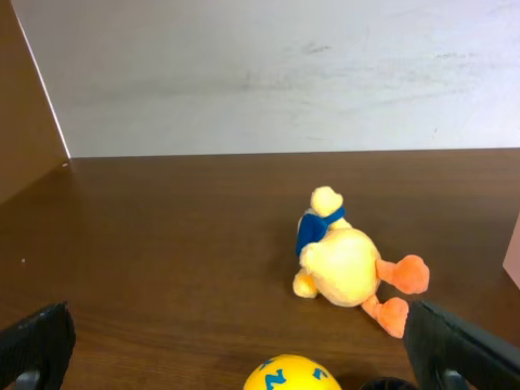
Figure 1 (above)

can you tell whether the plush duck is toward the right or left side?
Right
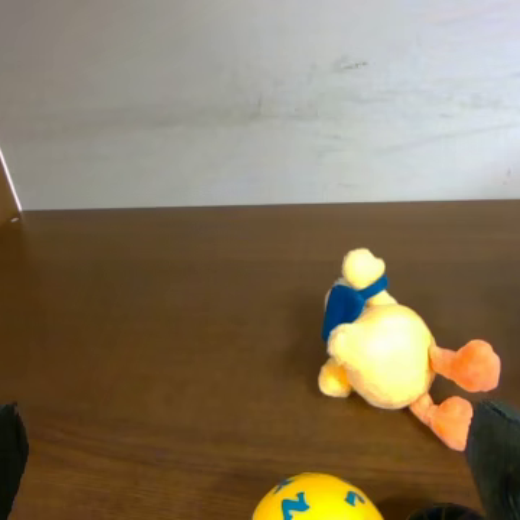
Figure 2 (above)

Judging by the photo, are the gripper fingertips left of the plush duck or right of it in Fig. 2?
Left
